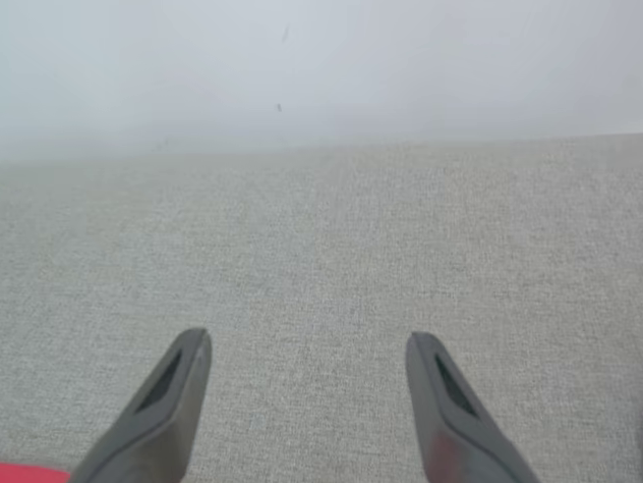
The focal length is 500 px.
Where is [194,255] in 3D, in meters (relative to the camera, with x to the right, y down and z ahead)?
(-0.082, 0.009, 0.323)

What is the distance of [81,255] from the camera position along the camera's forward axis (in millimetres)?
339

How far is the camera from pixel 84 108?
705 mm

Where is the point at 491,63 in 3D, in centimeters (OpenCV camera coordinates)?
(19.5, -20.3, 58.9)

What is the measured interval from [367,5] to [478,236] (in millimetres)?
367

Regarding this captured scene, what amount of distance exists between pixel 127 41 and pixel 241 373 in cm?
52.9

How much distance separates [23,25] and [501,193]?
24.40 inches

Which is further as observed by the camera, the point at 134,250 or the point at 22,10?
the point at 22,10

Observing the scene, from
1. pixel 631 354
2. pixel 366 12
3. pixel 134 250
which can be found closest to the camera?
pixel 631 354

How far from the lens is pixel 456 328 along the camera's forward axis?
25.6 centimetres

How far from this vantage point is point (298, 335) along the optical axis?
10.41 inches

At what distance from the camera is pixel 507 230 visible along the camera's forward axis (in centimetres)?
30.6

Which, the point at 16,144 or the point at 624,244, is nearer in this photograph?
the point at 624,244

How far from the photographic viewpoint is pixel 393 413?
227 mm

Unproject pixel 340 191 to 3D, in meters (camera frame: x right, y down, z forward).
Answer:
(0.013, -0.035, 0.356)

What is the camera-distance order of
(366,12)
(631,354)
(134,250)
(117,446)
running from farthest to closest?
(366,12), (134,250), (631,354), (117,446)

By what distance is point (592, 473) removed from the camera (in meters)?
0.201

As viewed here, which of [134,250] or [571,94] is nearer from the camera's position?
[134,250]

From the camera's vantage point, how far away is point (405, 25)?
57.3 cm

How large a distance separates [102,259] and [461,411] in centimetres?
30.2

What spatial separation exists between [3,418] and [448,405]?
261mm

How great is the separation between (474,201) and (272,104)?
0.405 m

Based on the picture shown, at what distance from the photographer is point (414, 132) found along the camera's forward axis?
0.669m
